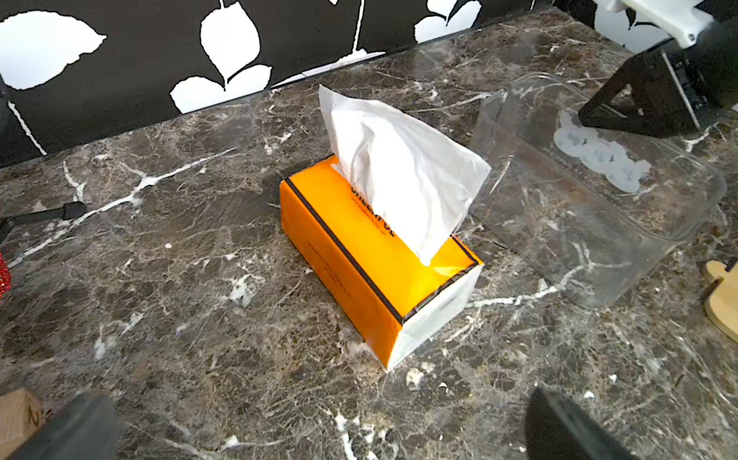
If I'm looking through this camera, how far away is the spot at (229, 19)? 0.485 m
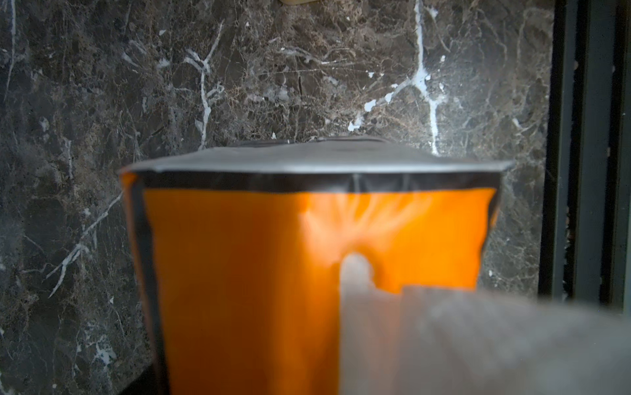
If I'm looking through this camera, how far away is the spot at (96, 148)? 0.254 m
